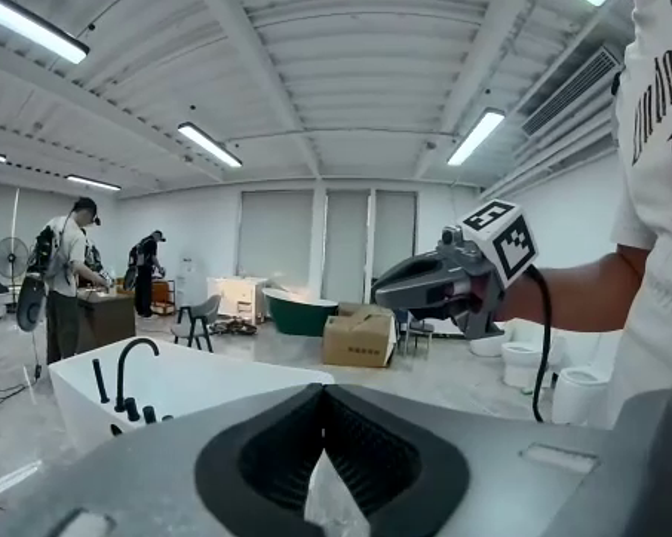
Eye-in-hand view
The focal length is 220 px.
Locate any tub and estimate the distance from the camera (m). (180, 386), 0.84 metres
